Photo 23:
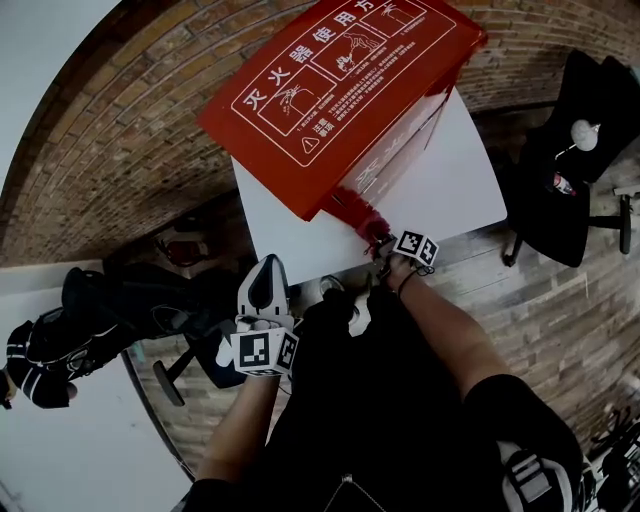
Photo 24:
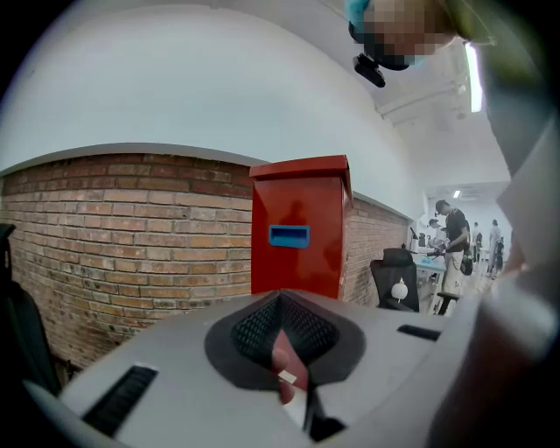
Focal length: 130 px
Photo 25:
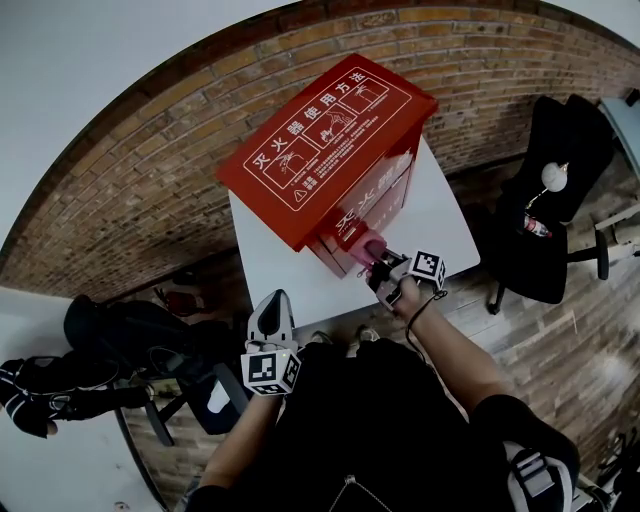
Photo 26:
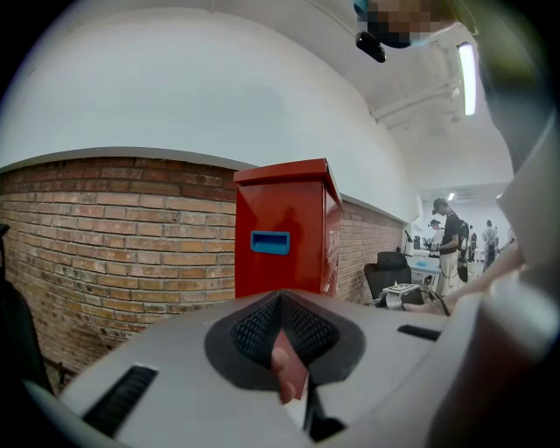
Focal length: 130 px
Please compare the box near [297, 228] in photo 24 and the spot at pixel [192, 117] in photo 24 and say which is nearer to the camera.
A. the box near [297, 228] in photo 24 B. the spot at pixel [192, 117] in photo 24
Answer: A.
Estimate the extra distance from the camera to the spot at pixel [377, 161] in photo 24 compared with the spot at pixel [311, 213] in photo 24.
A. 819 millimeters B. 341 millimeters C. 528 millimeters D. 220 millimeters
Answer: A.
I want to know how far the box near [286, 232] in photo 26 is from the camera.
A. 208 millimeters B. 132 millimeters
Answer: A.
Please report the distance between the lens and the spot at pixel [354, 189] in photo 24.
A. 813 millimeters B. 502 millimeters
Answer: A.
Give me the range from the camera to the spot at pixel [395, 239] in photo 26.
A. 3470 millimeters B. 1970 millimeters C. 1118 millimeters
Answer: B.
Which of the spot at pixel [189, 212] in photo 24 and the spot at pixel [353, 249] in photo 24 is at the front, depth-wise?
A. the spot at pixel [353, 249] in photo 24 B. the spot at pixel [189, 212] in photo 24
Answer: B.
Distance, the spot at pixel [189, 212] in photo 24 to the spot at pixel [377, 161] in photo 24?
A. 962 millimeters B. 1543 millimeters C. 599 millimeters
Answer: B.
